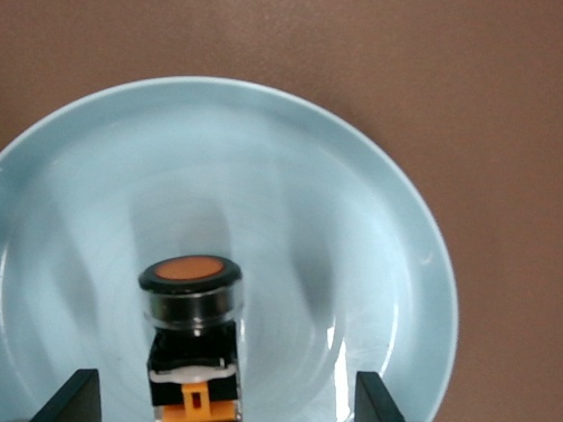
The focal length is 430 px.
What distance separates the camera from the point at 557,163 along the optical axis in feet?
0.558

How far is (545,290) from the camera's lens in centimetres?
18.1

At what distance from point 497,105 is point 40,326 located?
0.192 meters

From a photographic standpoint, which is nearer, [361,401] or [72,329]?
[361,401]

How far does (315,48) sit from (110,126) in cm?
7.6

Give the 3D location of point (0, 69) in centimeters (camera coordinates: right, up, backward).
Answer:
(-9.7, 4.9, -14.5)

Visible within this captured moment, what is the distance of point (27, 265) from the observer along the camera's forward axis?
15.5 centimetres

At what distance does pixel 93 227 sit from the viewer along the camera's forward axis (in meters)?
0.156

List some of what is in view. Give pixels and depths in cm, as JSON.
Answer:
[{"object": "blue plate", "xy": [61, 238], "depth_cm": 15.5}, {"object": "orange switch", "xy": [191, 349], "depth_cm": 13.6}]

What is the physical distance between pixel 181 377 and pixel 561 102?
16.6cm

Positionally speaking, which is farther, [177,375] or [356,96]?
[356,96]

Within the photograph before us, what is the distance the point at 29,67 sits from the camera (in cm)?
14.6

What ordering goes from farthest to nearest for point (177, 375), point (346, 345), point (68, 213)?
point (346, 345) → point (68, 213) → point (177, 375)

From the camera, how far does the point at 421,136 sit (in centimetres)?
16.4

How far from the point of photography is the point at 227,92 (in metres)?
0.142

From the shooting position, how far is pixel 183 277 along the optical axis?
0.137m

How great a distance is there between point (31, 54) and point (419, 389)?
187 mm

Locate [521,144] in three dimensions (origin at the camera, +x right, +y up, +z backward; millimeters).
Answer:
(89, 25, -167)
